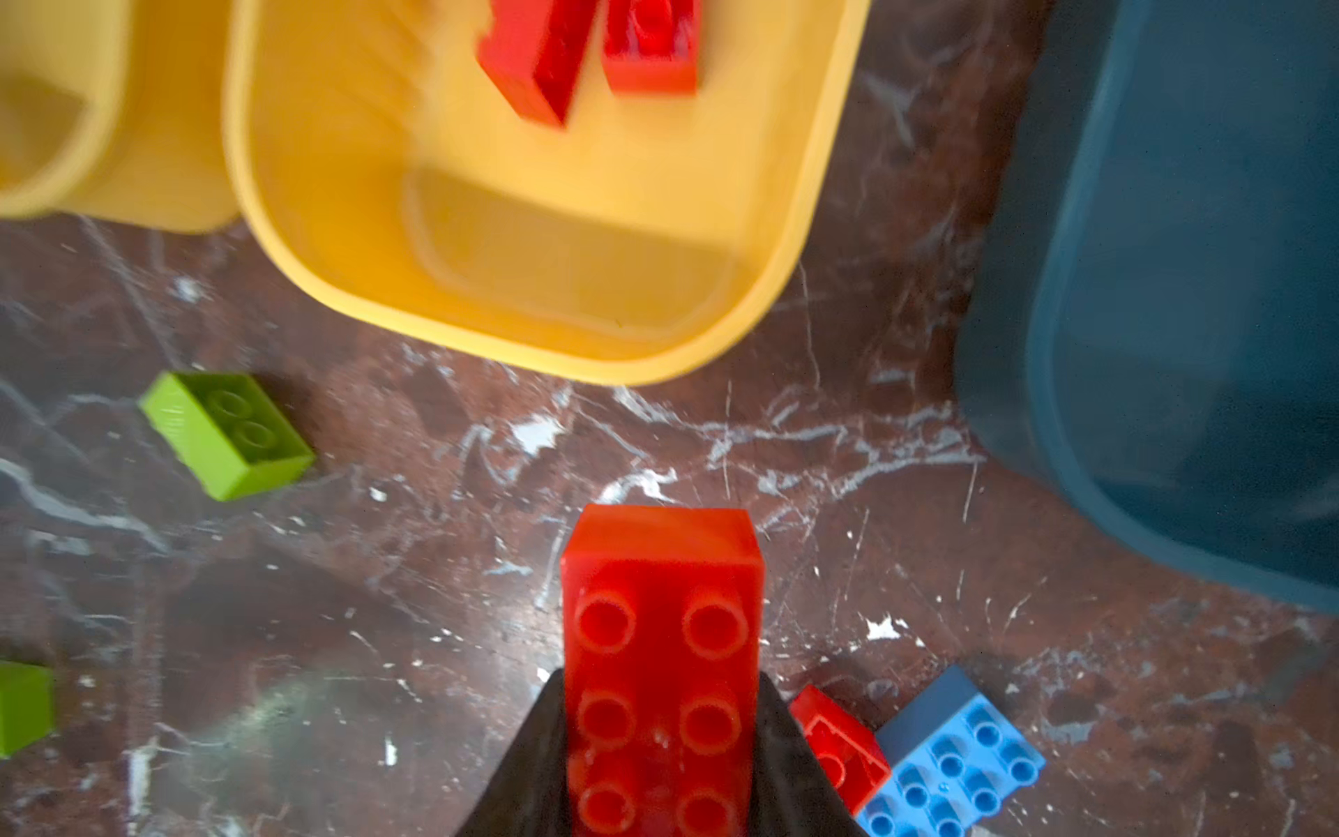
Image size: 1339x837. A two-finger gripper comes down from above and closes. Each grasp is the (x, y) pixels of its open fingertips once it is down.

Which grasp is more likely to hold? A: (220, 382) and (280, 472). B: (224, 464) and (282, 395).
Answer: B

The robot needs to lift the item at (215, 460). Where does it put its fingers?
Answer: [[241, 522], [331, 413]]

